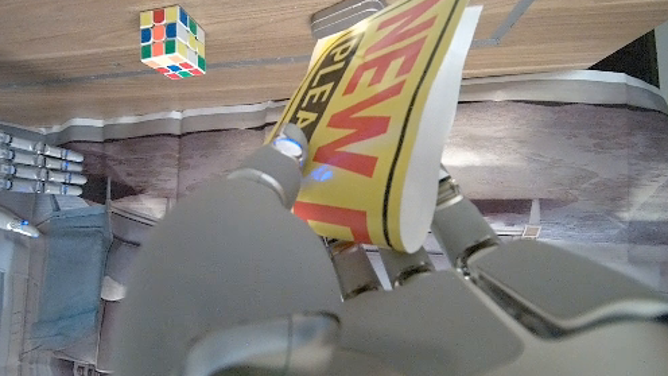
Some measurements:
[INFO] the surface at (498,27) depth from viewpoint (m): 0.454
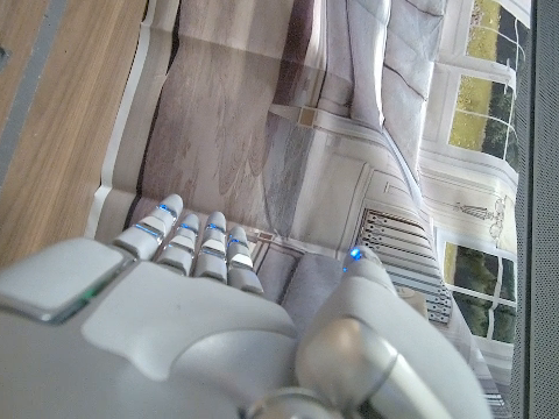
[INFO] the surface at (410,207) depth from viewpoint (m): 0.438
